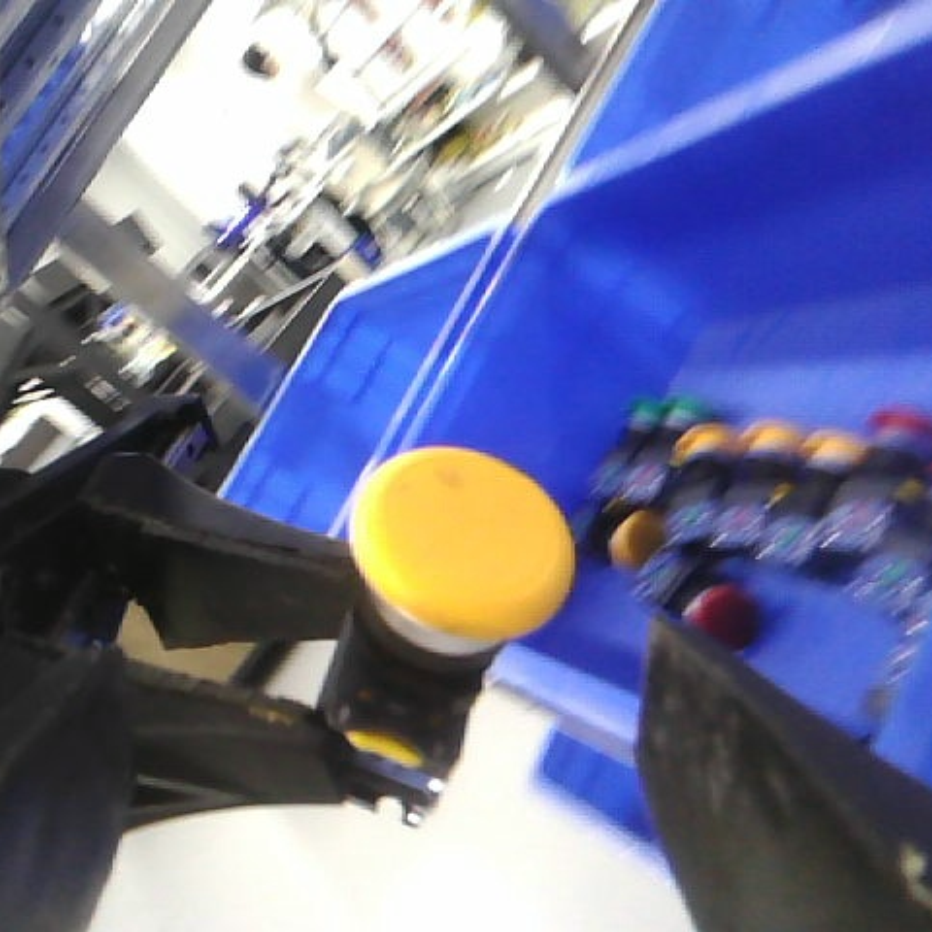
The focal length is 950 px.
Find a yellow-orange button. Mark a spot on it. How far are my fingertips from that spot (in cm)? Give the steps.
Where the fingertips would meet: at (383, 704), depth ≈ 11.7 cm
Yellow-orange button: at (459, 538), depth ≈ 15.1 cm
Forward = object depth - fingertip depth = 15.1 - 11.7 = 3.4 cm
Right of the fingertips ≈ 1.2 cm
Down from the fingertips ≈ -1.7 cm
Distance = √(forward² + right² + down²) = √(3.4² + 1.2² + (-1.7)²) = 4.0 cm
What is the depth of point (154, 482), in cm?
21.0
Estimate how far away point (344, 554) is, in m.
0.184
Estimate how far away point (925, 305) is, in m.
0.504
